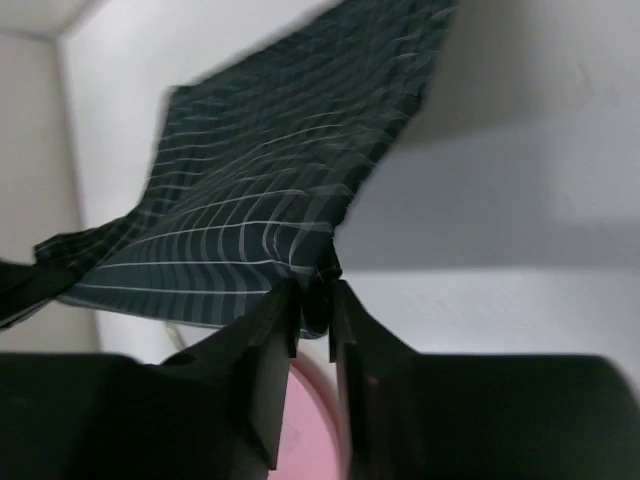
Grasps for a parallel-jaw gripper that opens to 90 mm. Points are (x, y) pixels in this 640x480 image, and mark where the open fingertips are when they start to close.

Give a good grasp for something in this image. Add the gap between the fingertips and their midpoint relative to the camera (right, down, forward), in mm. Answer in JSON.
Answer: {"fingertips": [[303, 364], [340, 423]], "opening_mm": 67, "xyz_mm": [-7, 155, 388]}

